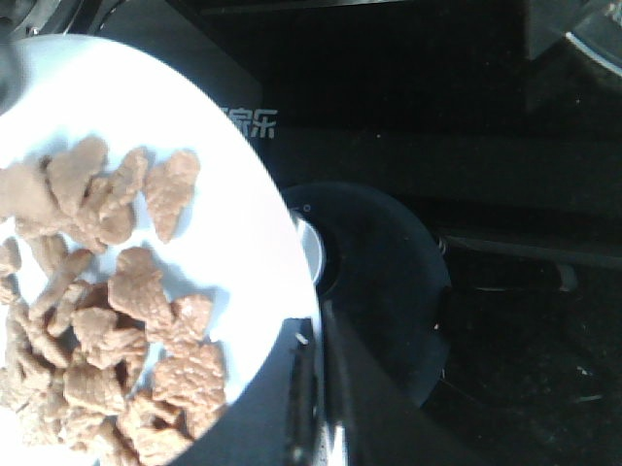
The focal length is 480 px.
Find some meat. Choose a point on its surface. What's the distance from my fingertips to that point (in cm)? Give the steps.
Where the fingertips would meet: at (320, 352), depth ≈ 11.7 cm
Meat: at (169, 184), depth ≈ 12.7 cm
Ahead = object depth - fingertip depth = 12.7 - 11.7 = 1.0 cm
Right of the fingertips ≈ -4.0 cm
Down from the fingertips ≈ -4.2 cm
Total distance = √(ahead² + right² + down²) = √(1.0² + (-4.0)² + (-4.2)²) = 5.9 cm
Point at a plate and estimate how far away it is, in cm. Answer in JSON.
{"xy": [234, 251], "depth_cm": 12.4}
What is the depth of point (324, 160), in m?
0.234
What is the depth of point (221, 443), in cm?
6.6
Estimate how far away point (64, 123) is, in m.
0.138
